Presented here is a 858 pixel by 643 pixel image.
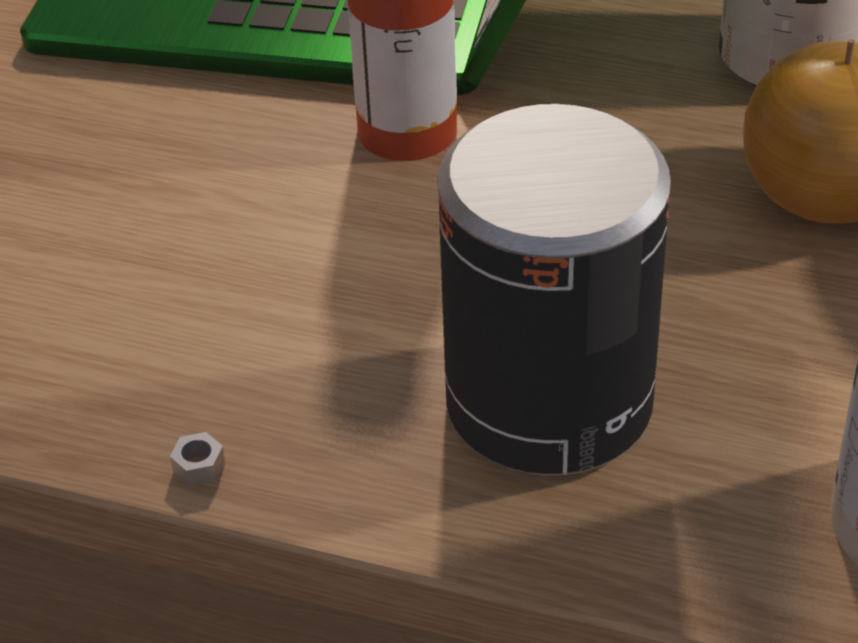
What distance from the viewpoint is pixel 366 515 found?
629mm

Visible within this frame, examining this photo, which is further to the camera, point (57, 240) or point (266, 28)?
point (266, 28)

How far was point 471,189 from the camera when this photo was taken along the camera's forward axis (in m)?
0.58

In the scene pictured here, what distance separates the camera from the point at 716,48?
0.81 metres

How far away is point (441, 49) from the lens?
0.73m

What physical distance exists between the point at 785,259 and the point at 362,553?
0.21 metres

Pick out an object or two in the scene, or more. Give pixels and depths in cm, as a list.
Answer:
- nut [193, 450]: 64.8 cm

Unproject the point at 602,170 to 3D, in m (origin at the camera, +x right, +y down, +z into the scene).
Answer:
(0.055, -0.048, 0.585)

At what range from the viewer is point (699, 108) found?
2.570 feet

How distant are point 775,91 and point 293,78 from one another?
0.22 m

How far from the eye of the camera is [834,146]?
2.239ft

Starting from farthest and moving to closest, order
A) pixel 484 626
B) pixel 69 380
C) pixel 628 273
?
pixel 69 380 > pixel 484 626 > pixel 628 273

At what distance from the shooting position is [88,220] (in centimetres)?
74.4

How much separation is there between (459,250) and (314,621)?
0.89m

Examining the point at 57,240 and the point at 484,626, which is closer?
the point at 484,626

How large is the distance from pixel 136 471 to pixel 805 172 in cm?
26.9

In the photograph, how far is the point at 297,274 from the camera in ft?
2.35

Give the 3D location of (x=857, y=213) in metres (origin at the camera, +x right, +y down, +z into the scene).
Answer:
(0.163, -0.041, 0.701)
